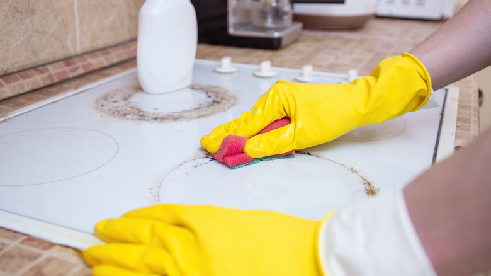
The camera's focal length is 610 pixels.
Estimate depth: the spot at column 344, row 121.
60.2 cm.
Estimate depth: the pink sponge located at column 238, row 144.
59.3 cm.
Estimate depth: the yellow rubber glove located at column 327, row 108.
59.8 cm.
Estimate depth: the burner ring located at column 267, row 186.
56.6 cm.
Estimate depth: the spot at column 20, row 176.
57.5 cm.
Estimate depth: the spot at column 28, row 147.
63.1 cm.
